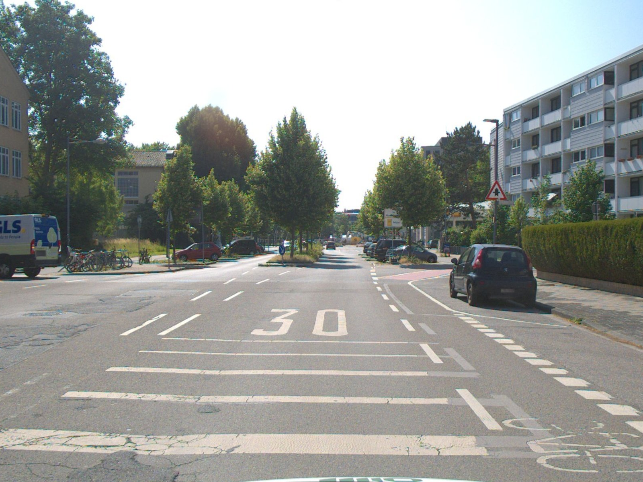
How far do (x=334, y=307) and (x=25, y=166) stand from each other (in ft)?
148

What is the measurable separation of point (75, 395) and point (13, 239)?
22.7 m

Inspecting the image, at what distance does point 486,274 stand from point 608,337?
4.85 meters

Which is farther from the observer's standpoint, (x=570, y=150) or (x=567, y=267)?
(x=570, y=150)

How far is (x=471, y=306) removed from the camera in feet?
49.9

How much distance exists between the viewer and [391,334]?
10564 mm

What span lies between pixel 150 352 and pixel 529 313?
8620mm

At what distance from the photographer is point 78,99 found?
53780 millimetres

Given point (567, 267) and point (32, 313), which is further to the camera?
point (567, 267)

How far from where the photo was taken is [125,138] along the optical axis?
54139mm

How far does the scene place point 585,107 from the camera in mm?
52112

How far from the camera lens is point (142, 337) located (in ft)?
33.3

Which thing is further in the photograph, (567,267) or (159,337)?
(567,267)

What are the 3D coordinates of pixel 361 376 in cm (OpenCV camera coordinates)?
(45, 146, 731)

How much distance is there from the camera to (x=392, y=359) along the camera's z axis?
847 cm

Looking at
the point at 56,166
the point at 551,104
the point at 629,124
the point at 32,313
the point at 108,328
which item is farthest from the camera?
the point at 551,104

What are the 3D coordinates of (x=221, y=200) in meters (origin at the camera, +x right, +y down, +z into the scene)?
(-8.34, -3.22, 54.51)

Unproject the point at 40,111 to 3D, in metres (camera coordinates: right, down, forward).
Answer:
(-23.93, -10.56, 55.79)

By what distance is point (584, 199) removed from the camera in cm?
4207

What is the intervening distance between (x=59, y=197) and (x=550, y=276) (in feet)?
113

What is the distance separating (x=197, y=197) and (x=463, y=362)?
36.8 m

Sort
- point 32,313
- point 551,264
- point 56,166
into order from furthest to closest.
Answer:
point 56,166, point 551,264, point 32,313

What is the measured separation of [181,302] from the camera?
15899 millimetres
